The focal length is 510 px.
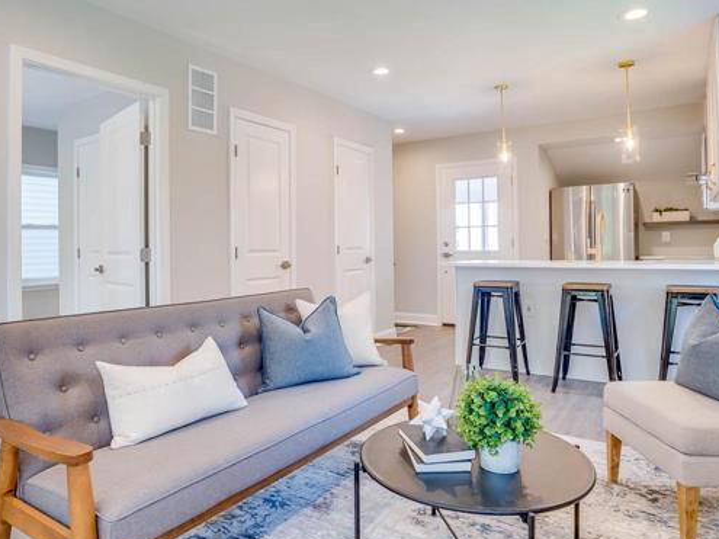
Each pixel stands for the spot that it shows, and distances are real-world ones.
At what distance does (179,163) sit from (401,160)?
4.36 m

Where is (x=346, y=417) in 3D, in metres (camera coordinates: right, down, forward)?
(-0.06, 0.63, 2.22)

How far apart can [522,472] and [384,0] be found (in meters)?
2.64

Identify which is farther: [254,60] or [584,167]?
[584,167]

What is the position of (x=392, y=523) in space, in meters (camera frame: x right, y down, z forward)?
(0.12, 0.97, 2.01)

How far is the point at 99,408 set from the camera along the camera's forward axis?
178cm

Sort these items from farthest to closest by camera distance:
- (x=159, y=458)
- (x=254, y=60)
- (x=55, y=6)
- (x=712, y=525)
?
(x=254, y=60) > (x=55, y=6) > (x=712, y=525) > (x=159, y=458)

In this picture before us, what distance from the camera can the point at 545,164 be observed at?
661 cm

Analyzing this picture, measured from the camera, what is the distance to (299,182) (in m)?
4.59

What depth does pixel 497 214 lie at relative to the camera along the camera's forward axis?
21.9 feet

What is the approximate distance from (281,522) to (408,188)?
5.75m

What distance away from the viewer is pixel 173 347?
2.12 m

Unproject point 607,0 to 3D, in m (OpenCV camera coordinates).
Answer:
(1.47, -1.61, 3.16)

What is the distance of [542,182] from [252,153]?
3.90 m

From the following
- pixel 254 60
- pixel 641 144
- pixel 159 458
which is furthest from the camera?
pixel 641 144

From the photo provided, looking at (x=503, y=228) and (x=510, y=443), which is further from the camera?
(x=503, y=228)

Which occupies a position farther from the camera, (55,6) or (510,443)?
(55,6)

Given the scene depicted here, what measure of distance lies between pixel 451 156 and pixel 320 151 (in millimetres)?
2624

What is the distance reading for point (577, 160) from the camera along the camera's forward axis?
6757mm

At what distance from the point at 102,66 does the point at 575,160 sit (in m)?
5.73

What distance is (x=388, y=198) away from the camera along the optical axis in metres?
6.01

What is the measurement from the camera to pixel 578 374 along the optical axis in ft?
14.1

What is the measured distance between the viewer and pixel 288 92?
444cm
